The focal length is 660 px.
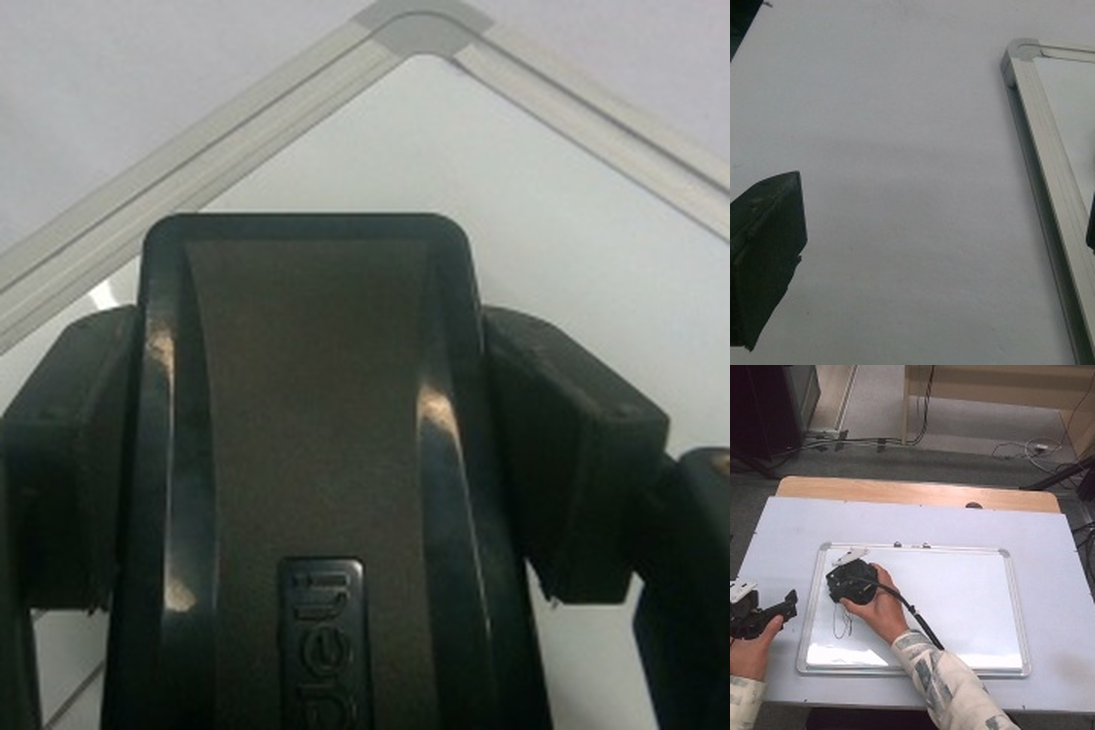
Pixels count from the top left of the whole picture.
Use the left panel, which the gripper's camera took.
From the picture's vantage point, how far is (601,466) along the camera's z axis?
0.073 meters

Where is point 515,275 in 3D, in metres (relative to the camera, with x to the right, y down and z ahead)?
(0.029, -0.018, 0.139)

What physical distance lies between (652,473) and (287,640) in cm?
4.2

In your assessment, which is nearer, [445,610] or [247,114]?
[445,610]

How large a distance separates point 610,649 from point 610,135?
105 mm

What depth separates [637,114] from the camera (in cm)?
15.6

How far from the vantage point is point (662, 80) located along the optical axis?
0.606 ft

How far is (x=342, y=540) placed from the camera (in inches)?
2.83

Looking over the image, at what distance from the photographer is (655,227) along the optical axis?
0.148 m

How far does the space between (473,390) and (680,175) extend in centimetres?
9.6

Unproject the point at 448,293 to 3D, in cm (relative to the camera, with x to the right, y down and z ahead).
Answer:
(1.0, -0.9, 8.8)

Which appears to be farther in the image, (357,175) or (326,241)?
(357,175)

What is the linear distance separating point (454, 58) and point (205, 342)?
0.113 metres

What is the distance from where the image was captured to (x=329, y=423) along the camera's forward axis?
0.078 metres

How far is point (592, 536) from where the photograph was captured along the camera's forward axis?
3.00 inches

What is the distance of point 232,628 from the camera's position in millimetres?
66

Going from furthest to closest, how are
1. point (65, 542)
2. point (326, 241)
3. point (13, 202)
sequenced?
point (13, 202) → point (326, 241) → point (65, 542)
